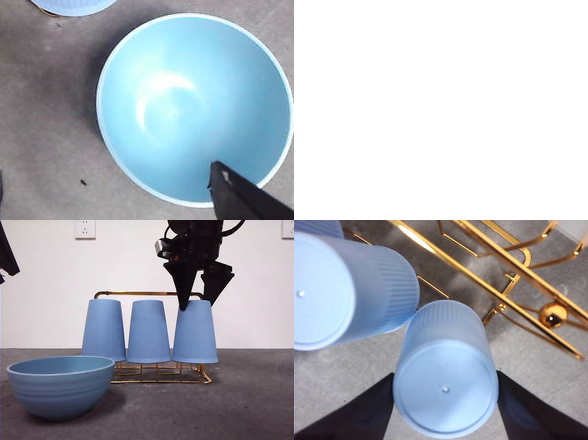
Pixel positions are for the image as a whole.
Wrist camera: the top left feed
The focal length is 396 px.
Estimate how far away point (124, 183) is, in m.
0.29
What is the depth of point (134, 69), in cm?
28.7
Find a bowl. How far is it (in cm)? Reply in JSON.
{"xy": [198, 107], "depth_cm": 30.1}
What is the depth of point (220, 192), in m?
0.11
